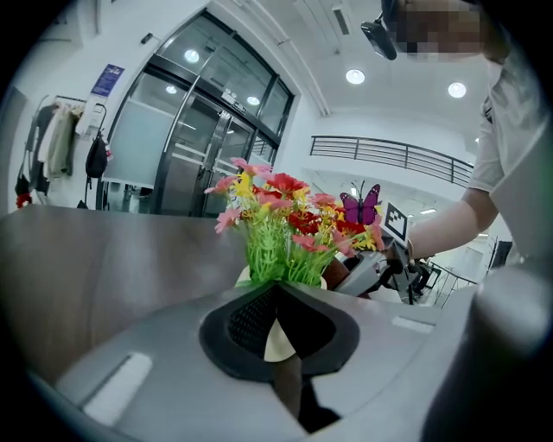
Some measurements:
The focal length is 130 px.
Question: In the actual world, the spot at pixel 251,133 is how far from the spot at pixel 171,154?
Answer: 1.80m.

Question: the spot at pixel 200,165 or the spot at pixel 282,102 nearer to camera
Answer: The spot at pixel 200,165.

Question: From the viewpoint of this shot, is the spot at pixel 251,133 under 5m away?
Answer: Yes.

Question: Okay, how far behind the spot at pixel 369,272 does the spot at pixel 269,116 sit?
Answer: 2.85m.

Question: The spot at pixel 266,132 vs the spot at pixel 171,154: is the first one farther from the camera?
Answer: Yes.

Question: Give the 3D distance separating the spot at pixel 269,116 and the spot at pixel 200,165.
Answer: 2.31m.

